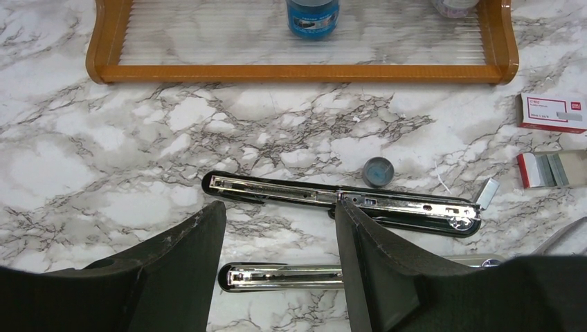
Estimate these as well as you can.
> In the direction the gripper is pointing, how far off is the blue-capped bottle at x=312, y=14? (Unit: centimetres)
about 26.3 cm
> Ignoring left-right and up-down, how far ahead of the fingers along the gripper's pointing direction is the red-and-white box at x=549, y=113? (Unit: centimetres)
about 18.0 cm
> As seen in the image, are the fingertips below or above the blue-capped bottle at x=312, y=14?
below
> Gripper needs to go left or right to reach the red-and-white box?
right
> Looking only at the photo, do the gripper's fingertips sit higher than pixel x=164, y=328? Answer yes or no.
yes
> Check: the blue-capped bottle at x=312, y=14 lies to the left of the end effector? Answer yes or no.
no
